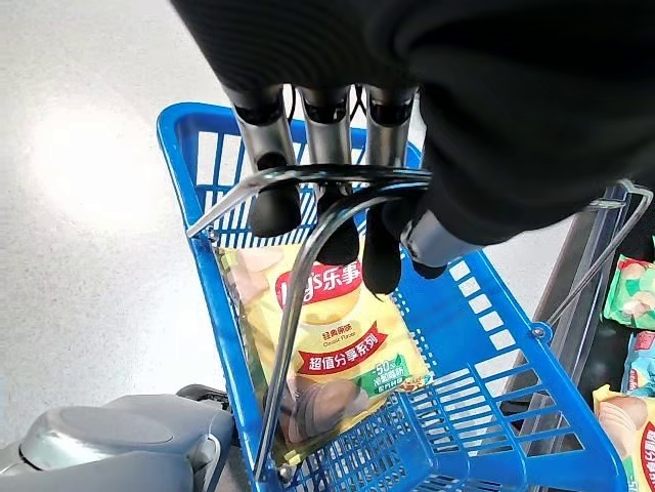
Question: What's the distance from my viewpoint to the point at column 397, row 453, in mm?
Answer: about 377 millimeters

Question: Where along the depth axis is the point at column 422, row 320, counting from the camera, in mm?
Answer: about 417 millimeters

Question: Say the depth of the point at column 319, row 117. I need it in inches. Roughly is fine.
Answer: about 5 inches

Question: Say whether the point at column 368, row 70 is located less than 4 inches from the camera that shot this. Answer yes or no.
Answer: yes

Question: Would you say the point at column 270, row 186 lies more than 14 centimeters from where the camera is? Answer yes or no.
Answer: no

